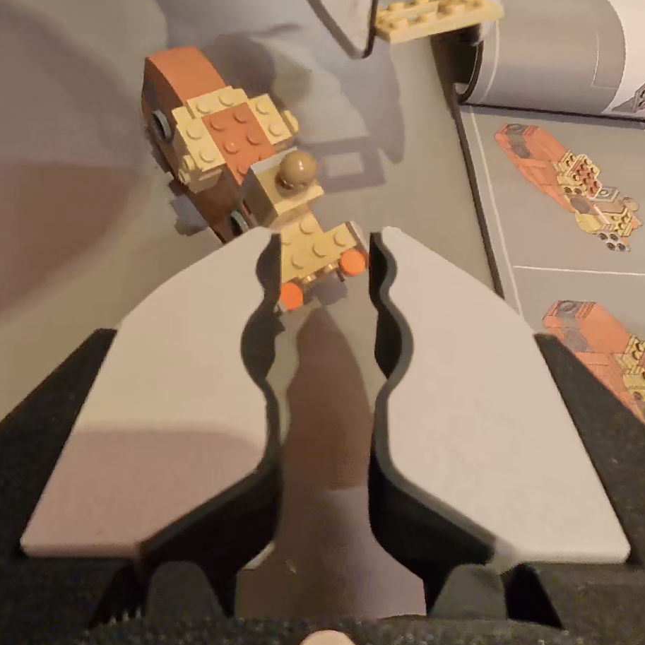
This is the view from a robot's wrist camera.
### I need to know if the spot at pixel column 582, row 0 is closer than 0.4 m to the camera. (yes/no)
yes

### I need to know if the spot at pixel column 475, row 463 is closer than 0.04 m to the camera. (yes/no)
no

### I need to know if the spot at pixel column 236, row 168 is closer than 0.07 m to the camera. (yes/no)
no

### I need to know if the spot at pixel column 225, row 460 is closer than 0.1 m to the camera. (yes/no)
yes

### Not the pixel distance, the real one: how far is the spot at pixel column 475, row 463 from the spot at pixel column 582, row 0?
around 255 mm

